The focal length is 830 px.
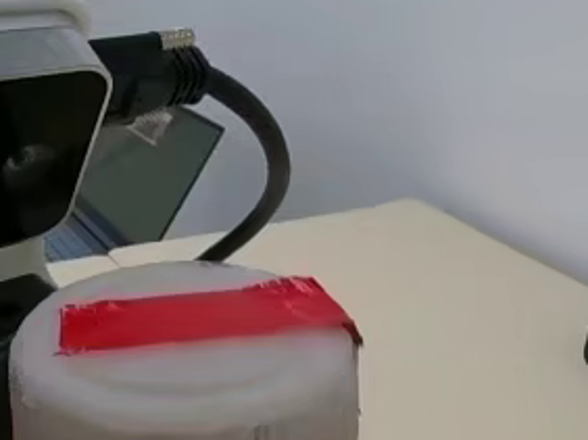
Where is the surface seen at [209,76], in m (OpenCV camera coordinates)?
(-0.016, -0.027, 0.156)

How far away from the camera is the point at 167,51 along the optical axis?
14.7 cm

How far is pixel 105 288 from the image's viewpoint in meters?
0.104

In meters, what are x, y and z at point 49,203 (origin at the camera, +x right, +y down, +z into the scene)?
(-0.041, -0.003, 0.137)

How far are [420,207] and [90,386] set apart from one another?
79.0 centimetres

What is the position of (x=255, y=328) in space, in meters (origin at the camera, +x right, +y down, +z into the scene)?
(-0.004, 0.012, 0.093)

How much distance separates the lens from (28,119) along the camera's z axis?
11.9 cm

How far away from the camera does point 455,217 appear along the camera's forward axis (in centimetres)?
86.6

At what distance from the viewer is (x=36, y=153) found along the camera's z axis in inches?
4.95

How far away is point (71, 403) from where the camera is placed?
8.1 centimetres

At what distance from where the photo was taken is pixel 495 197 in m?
0.840

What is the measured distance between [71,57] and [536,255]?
73.9 cm

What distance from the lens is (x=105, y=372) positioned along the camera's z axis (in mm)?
84

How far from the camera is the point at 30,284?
0.490 feet
